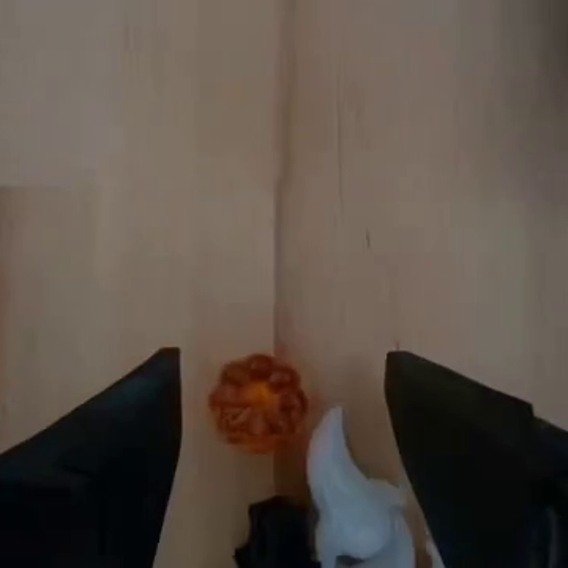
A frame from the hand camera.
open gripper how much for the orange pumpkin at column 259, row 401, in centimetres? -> 2 centimetres, roughly.
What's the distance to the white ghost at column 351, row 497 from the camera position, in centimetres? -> Approximately 12 centimetres.
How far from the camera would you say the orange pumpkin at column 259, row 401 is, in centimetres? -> Depth: 12 centimetres.
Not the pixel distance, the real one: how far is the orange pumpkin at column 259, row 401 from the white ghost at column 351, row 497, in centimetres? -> approx 3 centimetres
